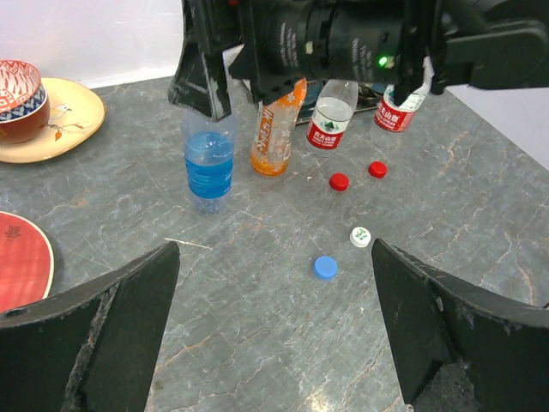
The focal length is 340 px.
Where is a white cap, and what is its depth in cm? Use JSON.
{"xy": [361, 238], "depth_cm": 50.3}
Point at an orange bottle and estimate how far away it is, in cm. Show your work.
Position in the image: (271, 148)
Edge pixels: (258, 121), (292, 129)
Size in pixels = √((292 − 258)² + (129 − 121)²) = 35 px
Physical size ≈ 5.0 cm
Distance = focal length × physical size ÷ size in pixels = 340 × 5.0 ÷ 35 = 48.6 cm
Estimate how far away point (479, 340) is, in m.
0.071
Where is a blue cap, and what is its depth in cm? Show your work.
Position in the image: (324, 269)
Edge pixels: (314, 267), (337, 267)
Size in pixels = 337 − 314 = 23 px
Physical size ≈ 3.3 cm
Distance = focal length × physical size ÷ size in pixels = 340 × 3.3 ÷ 23 = 48.8 cm
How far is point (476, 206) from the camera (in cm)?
59.6
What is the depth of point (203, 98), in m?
0.279
